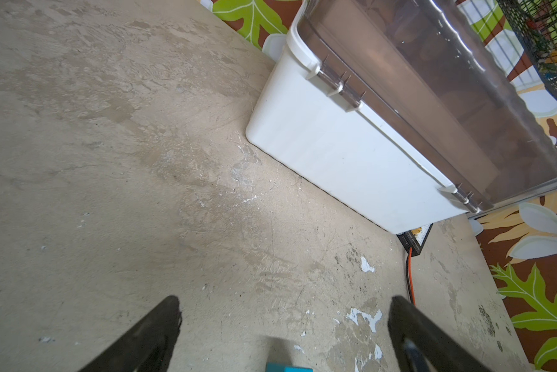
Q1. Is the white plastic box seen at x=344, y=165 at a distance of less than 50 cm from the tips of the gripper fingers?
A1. Yes

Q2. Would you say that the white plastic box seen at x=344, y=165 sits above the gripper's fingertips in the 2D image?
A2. Yes

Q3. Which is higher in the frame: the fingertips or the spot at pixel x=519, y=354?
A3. The fingertips

